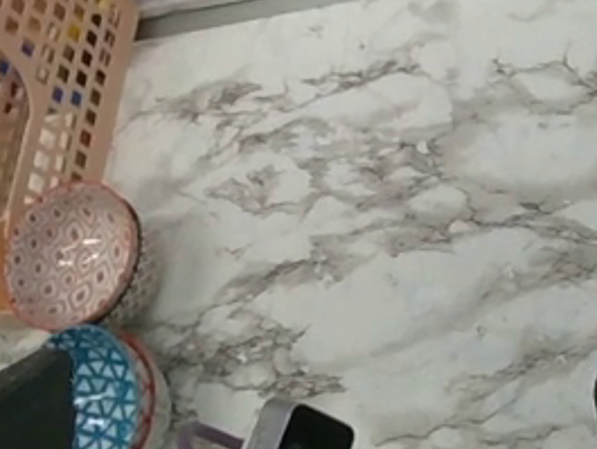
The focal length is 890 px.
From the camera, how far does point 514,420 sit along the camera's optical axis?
1.789 feet

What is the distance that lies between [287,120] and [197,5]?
0.18 metres

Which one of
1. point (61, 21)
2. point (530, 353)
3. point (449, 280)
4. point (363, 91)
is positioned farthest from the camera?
point (61, 21)

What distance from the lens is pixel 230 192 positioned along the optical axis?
73.2 cm

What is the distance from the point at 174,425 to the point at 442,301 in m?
0.23

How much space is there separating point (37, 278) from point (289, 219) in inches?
7.84

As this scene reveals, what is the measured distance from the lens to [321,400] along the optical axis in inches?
24.37

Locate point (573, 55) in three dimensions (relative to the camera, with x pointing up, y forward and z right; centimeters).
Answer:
(12.1, 62.3, 19.7)

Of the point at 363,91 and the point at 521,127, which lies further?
the point at 363,91

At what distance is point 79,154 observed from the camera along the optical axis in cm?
79.4

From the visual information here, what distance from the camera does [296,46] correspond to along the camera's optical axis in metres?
0.76

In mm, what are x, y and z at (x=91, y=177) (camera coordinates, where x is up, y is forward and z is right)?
(41, 803, -181)

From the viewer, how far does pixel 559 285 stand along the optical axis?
0.56m

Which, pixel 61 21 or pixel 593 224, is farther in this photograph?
pixel 61 21

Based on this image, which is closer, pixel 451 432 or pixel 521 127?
pixel 451 432

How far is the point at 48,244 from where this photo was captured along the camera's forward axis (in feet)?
2.35

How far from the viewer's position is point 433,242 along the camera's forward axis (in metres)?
0.62

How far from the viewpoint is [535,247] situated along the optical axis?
0.58m

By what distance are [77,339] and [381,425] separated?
0.747 ft

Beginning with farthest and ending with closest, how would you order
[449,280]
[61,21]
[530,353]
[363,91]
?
[61,21] → [363,91] → [449,280] → [530,353]

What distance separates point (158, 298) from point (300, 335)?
140mm

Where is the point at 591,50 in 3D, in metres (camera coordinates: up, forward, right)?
(0.123, 0.617, 0.208)

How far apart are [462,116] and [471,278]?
12.8 cm
